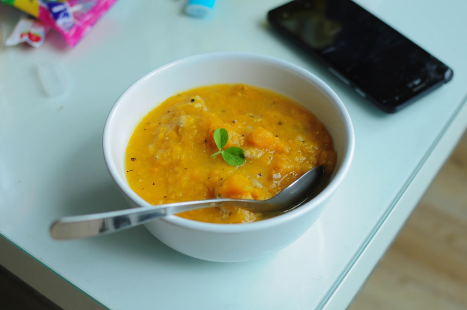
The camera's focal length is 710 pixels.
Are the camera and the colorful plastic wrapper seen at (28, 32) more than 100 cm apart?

no

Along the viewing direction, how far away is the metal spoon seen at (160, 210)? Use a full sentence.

From the look of it, the metal spoon seen at (160, 210) is 38.5 cm from the camera.

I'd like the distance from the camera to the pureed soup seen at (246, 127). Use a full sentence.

Measured from the camera, the pureed soup seen at (246, 127) is 46.5 cm away.

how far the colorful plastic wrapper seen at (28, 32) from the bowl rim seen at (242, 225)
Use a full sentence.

In the real scene, the colorful plastic wrapper seen at (28, 32) and the bowl rim seen at (242, 225) are separated by 29.5 cm, point to point.

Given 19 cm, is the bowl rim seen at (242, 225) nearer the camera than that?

no

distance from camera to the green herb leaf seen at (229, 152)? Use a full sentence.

Measured from the camera, the green herb leaf seen at (229, 152) is 43.9 cm away.

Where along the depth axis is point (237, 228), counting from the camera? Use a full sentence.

The camera sees point (237, 228) at a depth of 38.5 cm.

